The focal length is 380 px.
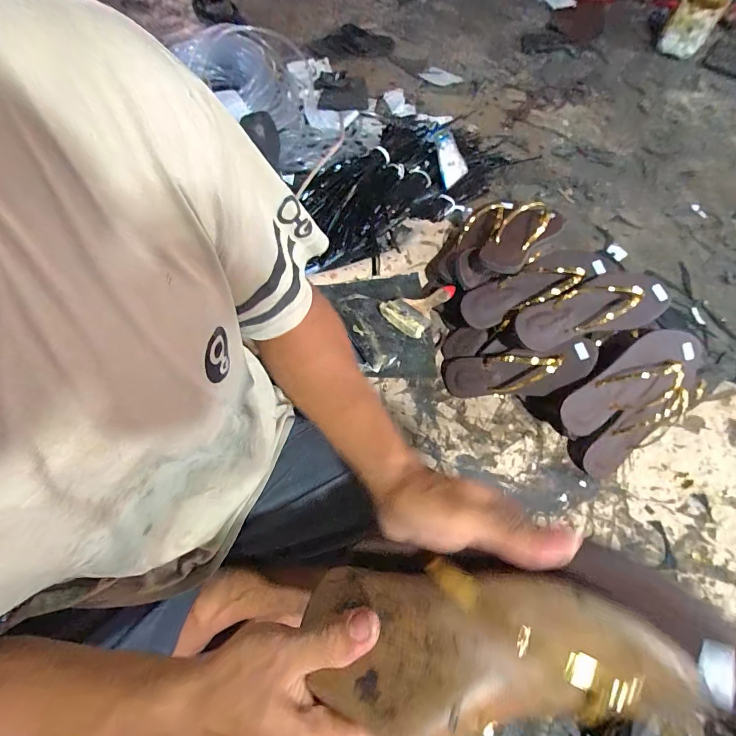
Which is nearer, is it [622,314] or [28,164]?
[28,164]

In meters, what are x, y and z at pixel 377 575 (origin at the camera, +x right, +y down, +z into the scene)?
(0.006, 0.146, 0.271)

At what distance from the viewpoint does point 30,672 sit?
10.24 inches

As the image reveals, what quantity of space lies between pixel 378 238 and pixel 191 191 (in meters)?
0.656

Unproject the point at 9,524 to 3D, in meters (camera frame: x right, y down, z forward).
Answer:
(-0.180, 0.078, 0.192)

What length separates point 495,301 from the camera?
0.638 metres

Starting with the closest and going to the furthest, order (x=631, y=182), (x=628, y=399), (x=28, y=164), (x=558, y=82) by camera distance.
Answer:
(x=28, y=164) → (x=628, y=399) → (x=631, y=182) → (x=558, y=82)

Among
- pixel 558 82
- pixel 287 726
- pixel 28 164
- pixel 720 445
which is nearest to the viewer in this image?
pixel 28 164

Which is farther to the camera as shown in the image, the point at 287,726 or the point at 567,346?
the point at 567,346

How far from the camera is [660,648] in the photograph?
0.186 m

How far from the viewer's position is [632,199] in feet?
2.987

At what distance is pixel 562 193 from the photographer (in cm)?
90.4

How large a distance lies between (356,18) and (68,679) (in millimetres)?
1772

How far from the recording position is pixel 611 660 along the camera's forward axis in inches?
7.73

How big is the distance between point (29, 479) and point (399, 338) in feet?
1.524

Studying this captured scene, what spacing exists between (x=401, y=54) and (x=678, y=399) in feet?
4.132

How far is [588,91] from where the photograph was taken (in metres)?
1.065

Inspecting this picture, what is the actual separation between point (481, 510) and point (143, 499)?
25.3 cm

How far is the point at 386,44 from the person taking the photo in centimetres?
120.8

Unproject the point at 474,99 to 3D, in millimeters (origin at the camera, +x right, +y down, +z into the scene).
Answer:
(289, -732, 1048)

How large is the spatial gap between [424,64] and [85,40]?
1.344 m

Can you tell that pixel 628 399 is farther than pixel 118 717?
Yes

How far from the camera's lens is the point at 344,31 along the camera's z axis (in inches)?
46.46
